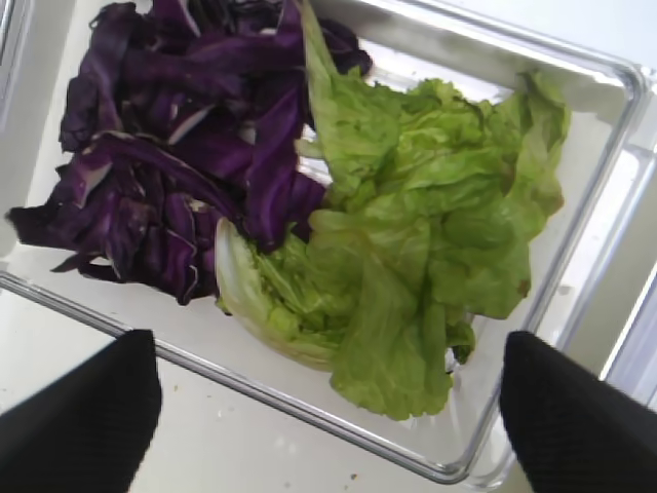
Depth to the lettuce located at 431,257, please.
approx. 169 mm
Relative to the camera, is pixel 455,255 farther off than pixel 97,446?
yes
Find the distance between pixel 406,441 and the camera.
approx. 212 mm
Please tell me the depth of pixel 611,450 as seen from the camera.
approx. 77 mm
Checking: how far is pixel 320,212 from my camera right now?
approx. 173 mm
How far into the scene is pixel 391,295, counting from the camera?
approx. 174 mm
